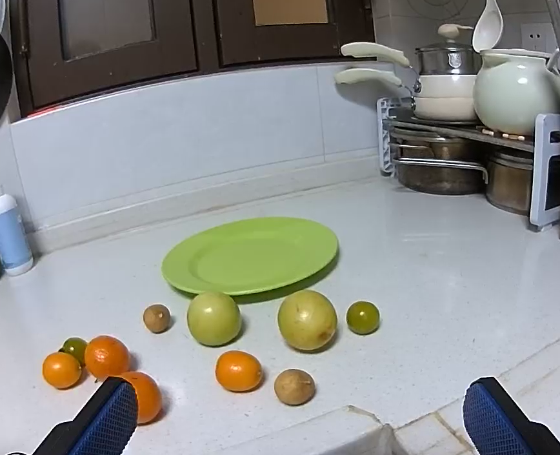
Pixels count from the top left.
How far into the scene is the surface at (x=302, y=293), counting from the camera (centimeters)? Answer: Estimated at 32.3cm.
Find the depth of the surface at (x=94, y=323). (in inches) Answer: It's roughly 15.9in from the lens.
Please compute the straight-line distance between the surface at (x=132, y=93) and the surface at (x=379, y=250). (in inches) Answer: It comes to 19.4in.
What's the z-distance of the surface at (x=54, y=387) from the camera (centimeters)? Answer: 30.2cm from the camera.
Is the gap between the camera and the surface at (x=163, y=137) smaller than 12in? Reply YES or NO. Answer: NO
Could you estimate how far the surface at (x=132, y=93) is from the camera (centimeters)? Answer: 64.3cm, roughly.
